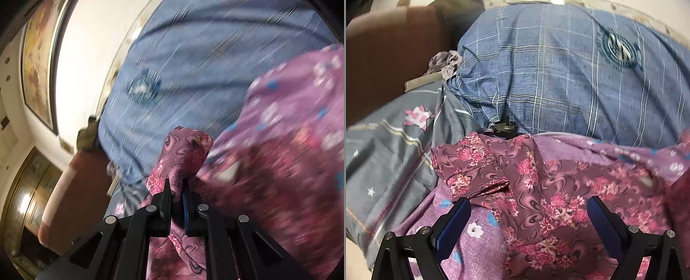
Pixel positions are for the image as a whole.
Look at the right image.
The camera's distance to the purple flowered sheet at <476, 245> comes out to 6.5 inches.
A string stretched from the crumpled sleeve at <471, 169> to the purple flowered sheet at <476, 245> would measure 5.0 inches.
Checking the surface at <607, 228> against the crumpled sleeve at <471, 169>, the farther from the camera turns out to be the crumpled sleeve at <471, 169>.
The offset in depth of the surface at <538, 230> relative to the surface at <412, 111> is -5.1 inches.
